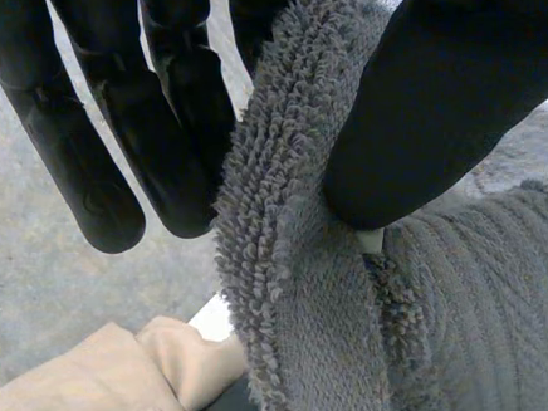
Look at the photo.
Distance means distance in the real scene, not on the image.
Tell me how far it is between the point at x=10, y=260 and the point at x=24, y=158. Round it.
About 12cm
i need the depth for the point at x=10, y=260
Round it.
About 57cm
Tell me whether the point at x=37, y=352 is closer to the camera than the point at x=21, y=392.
Nope
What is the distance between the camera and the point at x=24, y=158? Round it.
About 56cm
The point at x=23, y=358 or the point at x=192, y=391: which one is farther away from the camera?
The point at x=23, y=358
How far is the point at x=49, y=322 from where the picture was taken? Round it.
About 59cm
